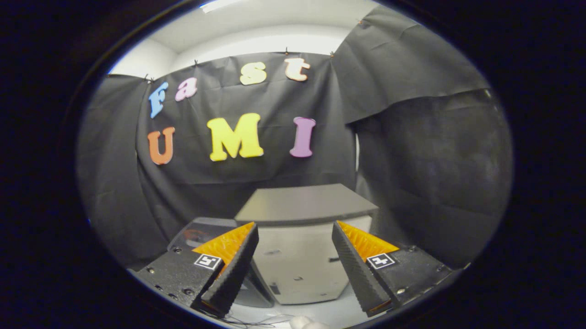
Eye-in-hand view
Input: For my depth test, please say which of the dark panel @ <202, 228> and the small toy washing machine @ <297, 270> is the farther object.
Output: the dark panel
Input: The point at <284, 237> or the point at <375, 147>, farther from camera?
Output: the point at <375, 147>
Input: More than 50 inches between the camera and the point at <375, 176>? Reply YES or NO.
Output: NO
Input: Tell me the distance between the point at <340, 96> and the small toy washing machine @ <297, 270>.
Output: 43.2 inches
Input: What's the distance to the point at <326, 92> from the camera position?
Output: 35.7 inches
